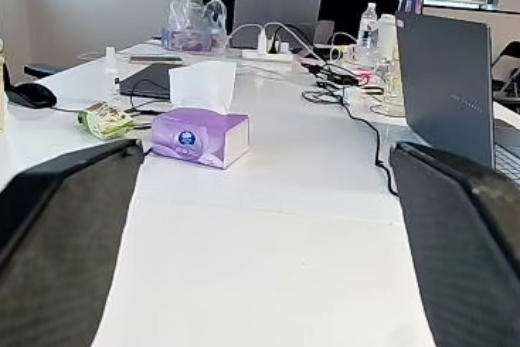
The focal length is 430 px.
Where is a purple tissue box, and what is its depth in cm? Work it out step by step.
Position in the image: (196, 135)
Opposite edges: (152, 131), (248, 143)
Size in pixels = √((248 − 152)² + (143 − 131)²) = 97 px
Real size ≈ 14.3 cm
Depth = focal length × real size ÷ size in pixels = 430 × 14.3 ÷ 97 = 63.4 cm
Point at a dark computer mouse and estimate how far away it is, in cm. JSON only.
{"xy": [29, 95], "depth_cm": 79.2}
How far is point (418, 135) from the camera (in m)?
0.842
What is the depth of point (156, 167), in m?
0.611
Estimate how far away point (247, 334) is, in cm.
33.3
